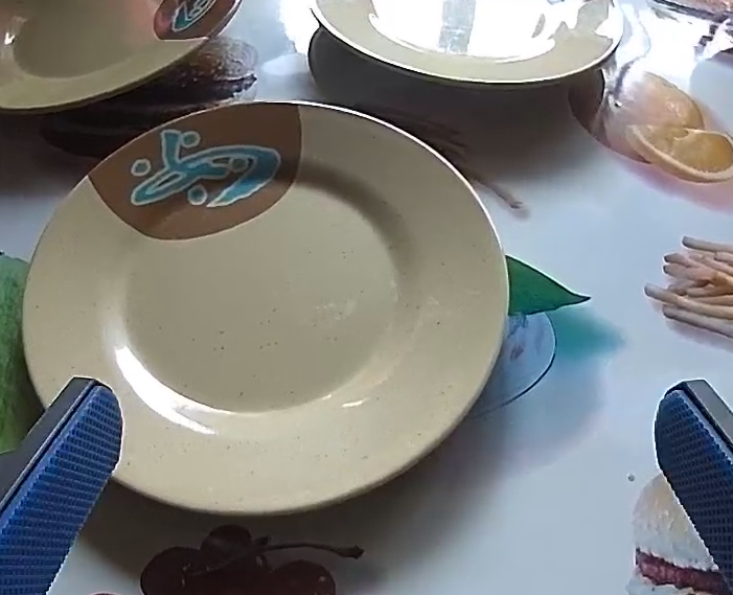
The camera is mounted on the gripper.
Operator: farther from camera: the surface at (662, 321) than the surface at (559, 573)? (Y/N)
Robot: Y.
Operator: So which is further, the surface at (336, 19) or the surface at (559, 246)?
Robot: The surface at (336, 19).
Operator: How far is the surface at (170, 306) from where the picture was taken (centimetres)? A rough figure will do.
Robot: 19 cm.
Operator: The surface at (223, 84) or the surface at (344, 156): which one is farther away from the camera?
Robot: The surface at (223, 84).
